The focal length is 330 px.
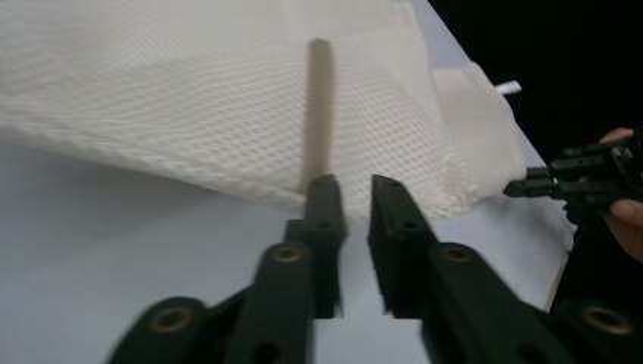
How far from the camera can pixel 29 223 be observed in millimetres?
128

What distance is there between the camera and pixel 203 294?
0.15 metres

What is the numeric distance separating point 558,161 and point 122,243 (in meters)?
0.36

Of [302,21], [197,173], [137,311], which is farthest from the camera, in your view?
[302,21]

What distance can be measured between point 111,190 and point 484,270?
15.4 centimetres

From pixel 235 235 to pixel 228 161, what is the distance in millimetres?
68

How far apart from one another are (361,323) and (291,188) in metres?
0.11

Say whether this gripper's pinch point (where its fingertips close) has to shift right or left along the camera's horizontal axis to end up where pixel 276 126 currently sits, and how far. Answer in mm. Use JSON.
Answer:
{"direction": "left", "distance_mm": 28}

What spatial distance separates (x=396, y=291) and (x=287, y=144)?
0.07 m

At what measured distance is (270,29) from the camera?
0.26 meters

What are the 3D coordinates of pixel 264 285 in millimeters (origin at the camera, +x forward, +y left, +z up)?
(62, 11, -19)

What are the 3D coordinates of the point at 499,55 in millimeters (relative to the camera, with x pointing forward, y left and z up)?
(510, -278, 198)

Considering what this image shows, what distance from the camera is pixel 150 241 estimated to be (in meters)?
0.15

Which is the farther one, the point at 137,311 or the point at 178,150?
the point at 137,311

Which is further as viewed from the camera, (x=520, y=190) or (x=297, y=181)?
(x=520, y=190)

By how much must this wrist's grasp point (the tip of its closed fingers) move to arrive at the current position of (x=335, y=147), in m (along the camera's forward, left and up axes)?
(0.032, 0.003, 0.023)

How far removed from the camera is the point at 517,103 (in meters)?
0.53

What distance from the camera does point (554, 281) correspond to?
0.35 metres

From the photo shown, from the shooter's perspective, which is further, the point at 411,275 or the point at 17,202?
the point at 17,202

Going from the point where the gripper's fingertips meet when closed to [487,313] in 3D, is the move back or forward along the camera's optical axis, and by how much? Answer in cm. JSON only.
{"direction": "back", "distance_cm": 5.9}

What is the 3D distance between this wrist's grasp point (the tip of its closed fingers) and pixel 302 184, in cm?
2.5

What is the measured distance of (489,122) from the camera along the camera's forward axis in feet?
1.02

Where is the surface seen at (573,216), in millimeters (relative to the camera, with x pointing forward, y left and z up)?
(332, -257, -34)

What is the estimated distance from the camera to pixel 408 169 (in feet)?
0.51

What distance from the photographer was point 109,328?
0.13 meters

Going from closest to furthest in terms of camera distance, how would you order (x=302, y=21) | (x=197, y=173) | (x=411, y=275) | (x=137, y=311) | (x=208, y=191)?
(x=411, y=275)
(x=197, y=173)
(x=137, y=311)
(x=208, y=191)
(x=302, y=21)

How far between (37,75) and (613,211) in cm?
42.4
